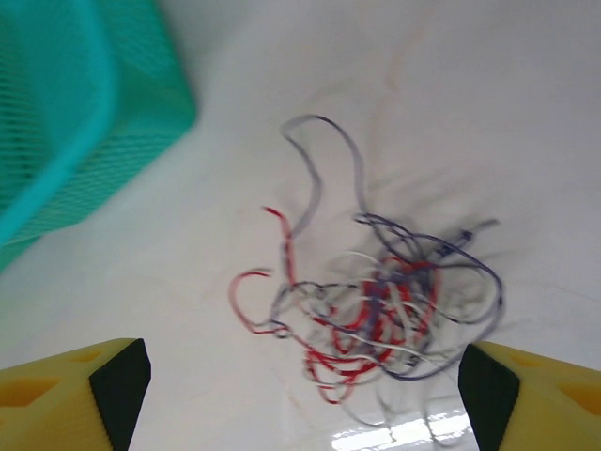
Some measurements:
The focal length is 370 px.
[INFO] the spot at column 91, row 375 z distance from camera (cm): 7.1
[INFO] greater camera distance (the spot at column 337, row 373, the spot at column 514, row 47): spot at column 337, row 373
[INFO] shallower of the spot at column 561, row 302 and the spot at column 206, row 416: spot at column 561, row 302
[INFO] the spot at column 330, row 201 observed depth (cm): 24.4
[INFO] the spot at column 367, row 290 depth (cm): 23.3
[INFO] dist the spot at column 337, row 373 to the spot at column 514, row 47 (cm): 21.7
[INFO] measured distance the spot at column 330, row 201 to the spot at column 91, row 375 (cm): 18.8
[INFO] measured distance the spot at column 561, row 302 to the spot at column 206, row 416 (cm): 27.1
